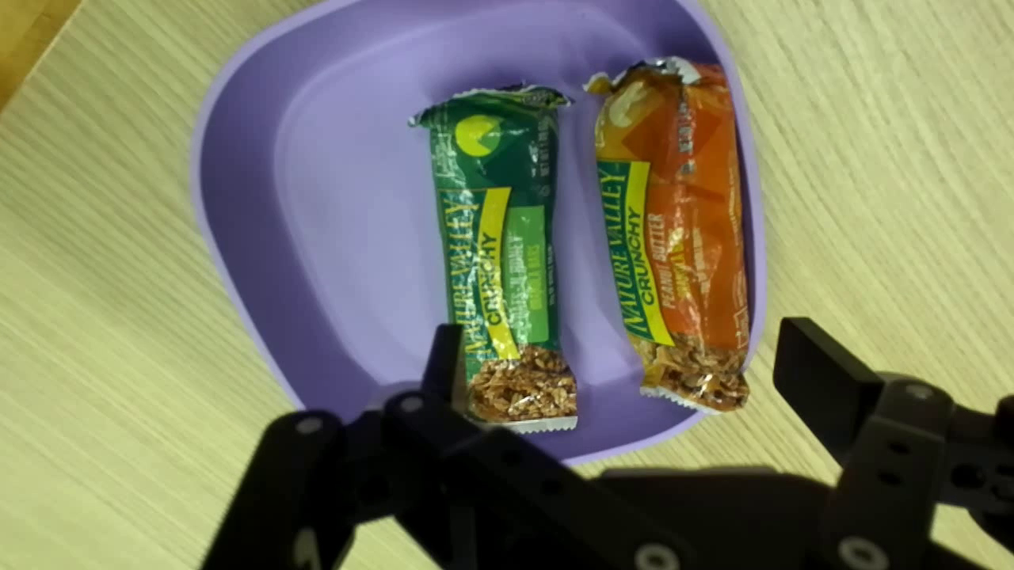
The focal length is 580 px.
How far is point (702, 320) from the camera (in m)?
0.190
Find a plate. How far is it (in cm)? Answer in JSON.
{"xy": [348, 198], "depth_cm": 22.1}
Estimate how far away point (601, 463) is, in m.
0.270
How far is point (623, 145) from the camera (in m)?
0.179
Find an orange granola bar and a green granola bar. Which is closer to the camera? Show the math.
Orange granola bar: pixel (685, 221), depth ≈ 17.5 cm
Green granola bar: pixel (503, 261), depth ≈ 20.0 cm
Compare the depths: 17.5 < 20.0
Closer to the camera: orange granola bar
